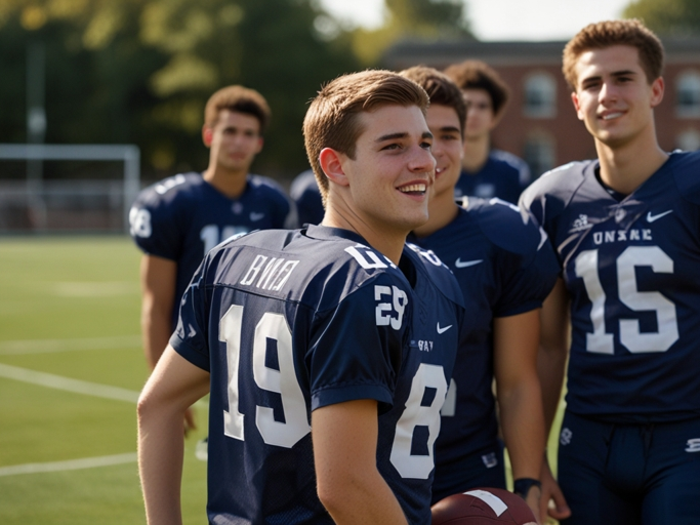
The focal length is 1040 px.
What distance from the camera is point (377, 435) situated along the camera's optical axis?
2.33 meters

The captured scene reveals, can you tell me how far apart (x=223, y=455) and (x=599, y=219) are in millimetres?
1745

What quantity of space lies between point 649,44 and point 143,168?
50.3 meters

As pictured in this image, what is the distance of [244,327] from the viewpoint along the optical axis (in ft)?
7.98

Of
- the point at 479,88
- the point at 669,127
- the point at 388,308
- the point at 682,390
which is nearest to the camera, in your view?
the point at 388,308

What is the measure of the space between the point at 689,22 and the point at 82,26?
1626 inches

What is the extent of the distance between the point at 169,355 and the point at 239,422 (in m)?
0.32

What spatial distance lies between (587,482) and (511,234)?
0.89m

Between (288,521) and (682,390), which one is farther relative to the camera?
(682,390)

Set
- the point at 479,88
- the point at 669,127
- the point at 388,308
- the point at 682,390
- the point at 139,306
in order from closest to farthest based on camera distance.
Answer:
the point at 388,308 → the point at 682,390 → the point at 479,88 → the point at 139,306 → the point at 669,127

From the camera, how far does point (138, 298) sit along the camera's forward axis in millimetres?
16558

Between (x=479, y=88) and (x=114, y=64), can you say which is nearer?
(x=479, y=88)

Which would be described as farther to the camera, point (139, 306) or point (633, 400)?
point (139, 306)

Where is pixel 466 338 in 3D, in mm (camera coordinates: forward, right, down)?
(3511, 397, 260)

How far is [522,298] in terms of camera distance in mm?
3545

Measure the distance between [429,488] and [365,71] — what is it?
1064 mm

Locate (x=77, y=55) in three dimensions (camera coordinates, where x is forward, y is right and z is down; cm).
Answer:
(5198, -1356, -1028)

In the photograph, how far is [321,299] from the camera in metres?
2.23

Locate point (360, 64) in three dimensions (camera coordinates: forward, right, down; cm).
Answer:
(5713, 57, -1094)

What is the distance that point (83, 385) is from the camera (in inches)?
360

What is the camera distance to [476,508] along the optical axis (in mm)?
2882

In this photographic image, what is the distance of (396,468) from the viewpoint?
2428 millimetres

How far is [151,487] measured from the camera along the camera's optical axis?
2617mm
